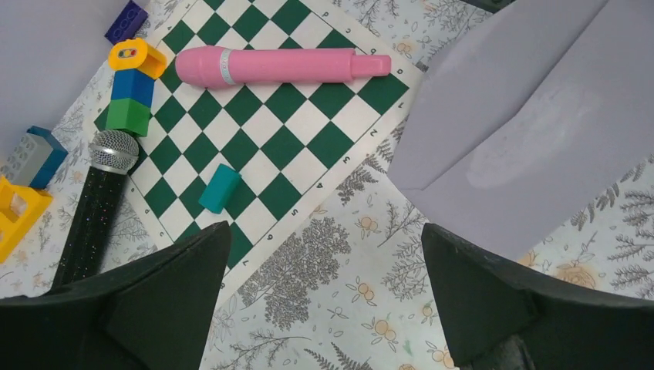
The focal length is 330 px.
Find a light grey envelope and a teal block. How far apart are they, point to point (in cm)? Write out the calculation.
Light grey envelope: pixel (575, 138), depth ≈ 24.1 cm
Teal block: pixel (225, 179), depth ≈ 35.3 cm
Difference in the image plane ≈ 29.3 cm
Depth difference = 35.3 - 24.1 = 11.2 cm
Distance = sqrt(difference in the image plane^2 + depth difference^2) = sqrt(29.3^2 + 11.2^2) = 31.4 cm
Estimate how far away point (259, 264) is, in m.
0.340
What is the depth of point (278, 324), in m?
0.325
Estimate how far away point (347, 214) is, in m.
0.321
